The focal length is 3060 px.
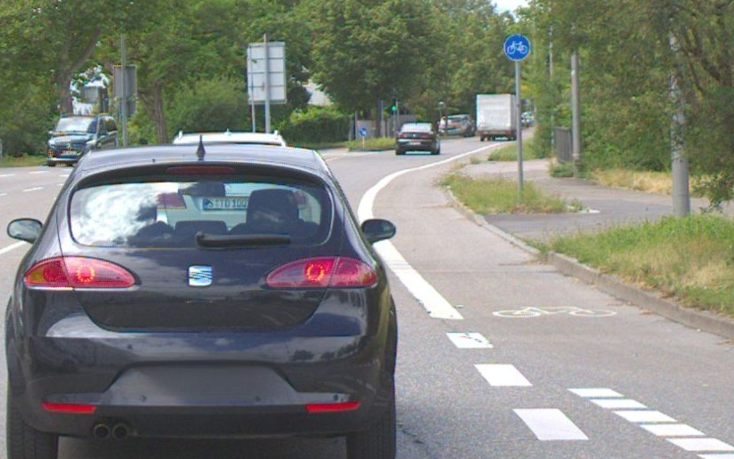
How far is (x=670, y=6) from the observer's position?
83.1 feet

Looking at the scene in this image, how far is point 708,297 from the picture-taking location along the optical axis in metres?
24.1

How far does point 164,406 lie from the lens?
1253cm

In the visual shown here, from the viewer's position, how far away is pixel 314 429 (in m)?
12.5

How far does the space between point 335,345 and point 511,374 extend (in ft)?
21.8

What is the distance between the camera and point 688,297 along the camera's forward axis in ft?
81.1

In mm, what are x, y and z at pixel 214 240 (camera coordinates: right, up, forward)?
(-660, -46, 13219)

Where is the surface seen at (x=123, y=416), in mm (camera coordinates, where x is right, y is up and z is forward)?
(-993, -759, 12500)

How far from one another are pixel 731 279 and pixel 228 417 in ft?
41.4

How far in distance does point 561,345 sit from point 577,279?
8492mm

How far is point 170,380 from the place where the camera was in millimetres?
12499

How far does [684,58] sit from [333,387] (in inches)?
544

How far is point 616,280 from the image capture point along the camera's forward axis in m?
29.5

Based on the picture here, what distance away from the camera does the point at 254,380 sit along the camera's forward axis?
41.0 feet

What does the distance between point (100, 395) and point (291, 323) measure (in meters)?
0.83

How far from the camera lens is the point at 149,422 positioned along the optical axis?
41.0 ft

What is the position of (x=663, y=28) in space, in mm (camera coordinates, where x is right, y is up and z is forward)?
(2457, 1662, 25551)
